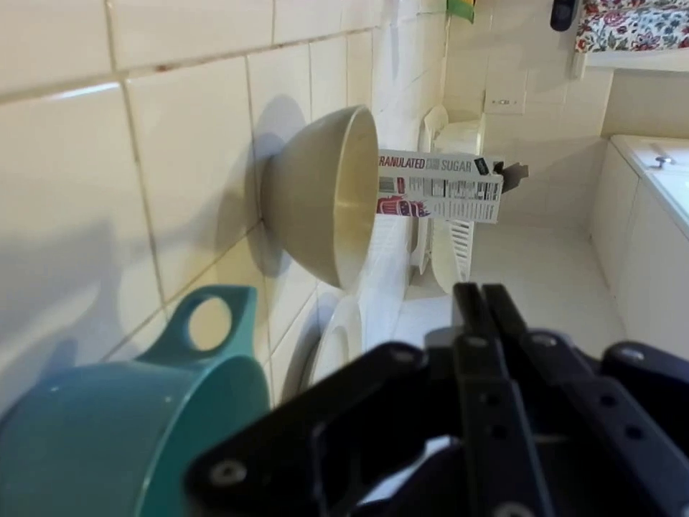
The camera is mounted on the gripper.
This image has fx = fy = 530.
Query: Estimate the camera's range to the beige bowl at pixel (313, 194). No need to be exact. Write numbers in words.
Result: Thirty-one centimetres.
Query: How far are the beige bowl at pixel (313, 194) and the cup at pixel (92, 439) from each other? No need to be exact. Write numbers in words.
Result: Eighteen centimetres.
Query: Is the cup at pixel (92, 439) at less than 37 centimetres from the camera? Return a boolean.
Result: True
